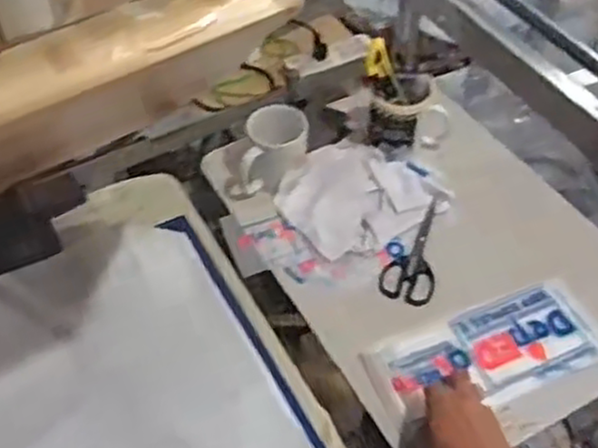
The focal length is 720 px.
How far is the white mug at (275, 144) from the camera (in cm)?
98.9
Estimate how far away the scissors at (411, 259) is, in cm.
93.5
